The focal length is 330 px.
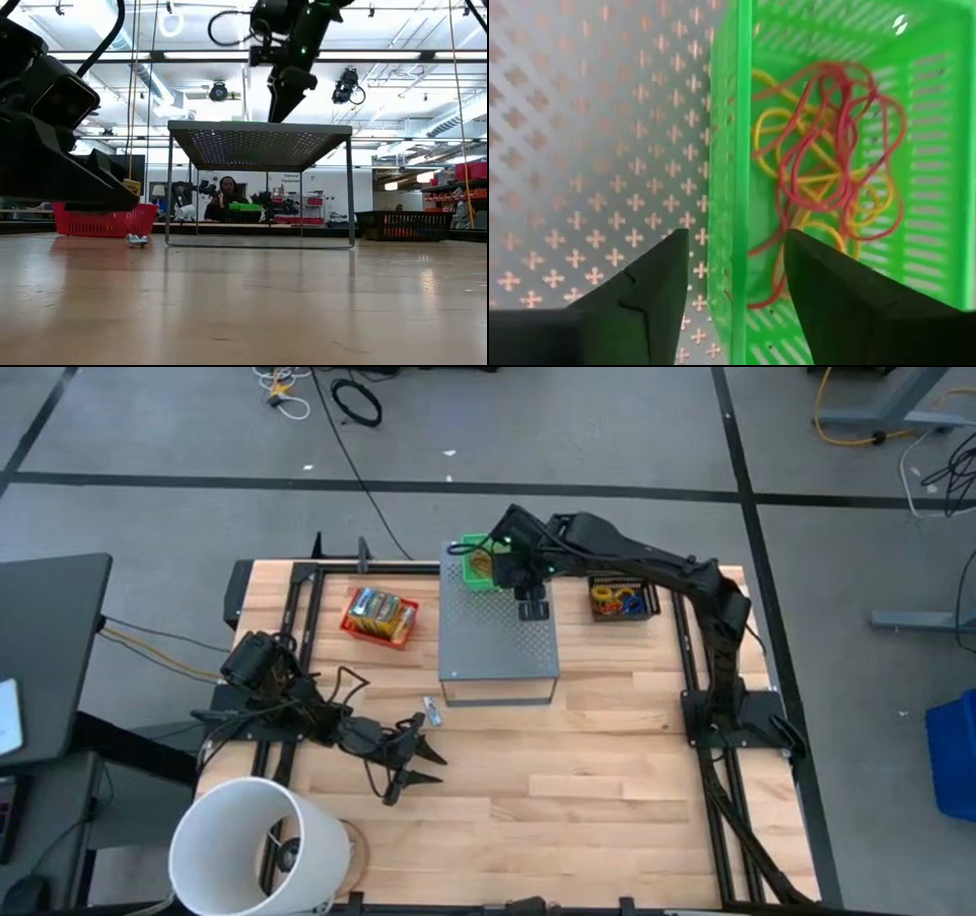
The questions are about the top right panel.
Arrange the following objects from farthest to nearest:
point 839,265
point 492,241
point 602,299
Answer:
point 492,241 → point 839,265 → point 602,299

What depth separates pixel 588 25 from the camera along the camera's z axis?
10.64 inches

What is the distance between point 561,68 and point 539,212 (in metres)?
0.119

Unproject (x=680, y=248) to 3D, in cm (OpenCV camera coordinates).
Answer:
(-1.4, 1.8, 9.0)

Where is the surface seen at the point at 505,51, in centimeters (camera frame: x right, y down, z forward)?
(-17.6, -10.2, 24.5)

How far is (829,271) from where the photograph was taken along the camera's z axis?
0.079 meters

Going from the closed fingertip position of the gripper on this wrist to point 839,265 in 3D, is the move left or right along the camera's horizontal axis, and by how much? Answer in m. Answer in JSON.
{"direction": "right", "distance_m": 0.022}

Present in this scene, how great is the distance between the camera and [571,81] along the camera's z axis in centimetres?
26.6

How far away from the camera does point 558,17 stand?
0.261m

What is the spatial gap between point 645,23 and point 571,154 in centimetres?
13.3

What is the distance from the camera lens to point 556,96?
261mm

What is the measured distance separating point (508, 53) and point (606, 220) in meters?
0.152

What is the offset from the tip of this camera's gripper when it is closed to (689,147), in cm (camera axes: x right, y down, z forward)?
(-4.3, -5.2, 19.3)

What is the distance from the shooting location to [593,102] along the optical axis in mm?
273

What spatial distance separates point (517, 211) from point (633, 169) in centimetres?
9.7

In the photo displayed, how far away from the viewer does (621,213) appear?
278 mm

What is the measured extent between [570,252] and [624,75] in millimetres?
157

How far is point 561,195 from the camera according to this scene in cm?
26.2

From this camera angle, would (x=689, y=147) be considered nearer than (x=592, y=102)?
No

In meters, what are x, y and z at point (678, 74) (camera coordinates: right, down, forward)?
(-0.050, -0.099, 0.301)

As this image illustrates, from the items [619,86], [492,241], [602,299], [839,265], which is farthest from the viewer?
[619,86]

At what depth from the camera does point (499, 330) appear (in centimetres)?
3.4

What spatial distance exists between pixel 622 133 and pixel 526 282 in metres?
0.142

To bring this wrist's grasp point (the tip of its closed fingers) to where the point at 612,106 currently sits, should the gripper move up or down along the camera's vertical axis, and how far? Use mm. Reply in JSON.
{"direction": "up", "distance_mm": 85}

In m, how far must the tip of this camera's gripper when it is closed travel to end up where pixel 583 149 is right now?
0.210

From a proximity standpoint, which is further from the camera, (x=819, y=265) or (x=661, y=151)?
(x=661, y=151)

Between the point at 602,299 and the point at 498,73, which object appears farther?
the point at 498,73
